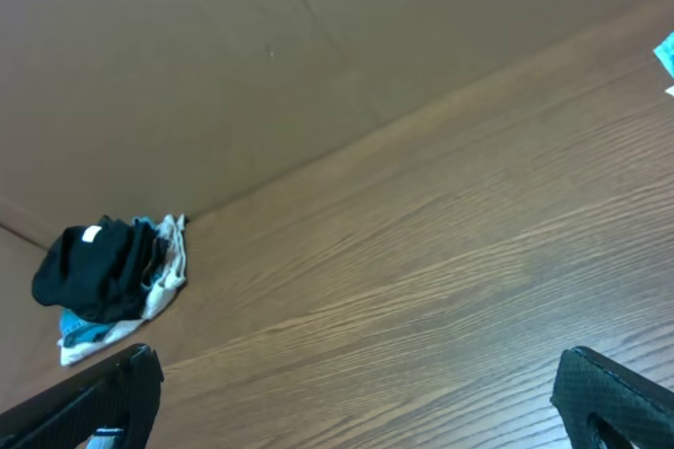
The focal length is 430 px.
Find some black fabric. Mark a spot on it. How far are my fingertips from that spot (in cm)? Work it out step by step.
Where the fingertips would meet: pixel (356, 368), depth ≈ 9.5 cm
Black fabric: pixel (88, 277), depth ≈ 76.5 cm
Forward = object depth − fingertip depth = 76.5 − 9.5 = 67.0 cm
Right of the fingertips ≈ -48.6 cm
Down from the fingertips ≈ 8.4 cm
Straight-line distance = √(forward² + right² + down²) = √(67.0² + (-48.6)² + 8.4²) = 83.2 cm
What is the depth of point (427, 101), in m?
0.821
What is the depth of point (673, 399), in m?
0.067
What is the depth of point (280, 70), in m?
0.760
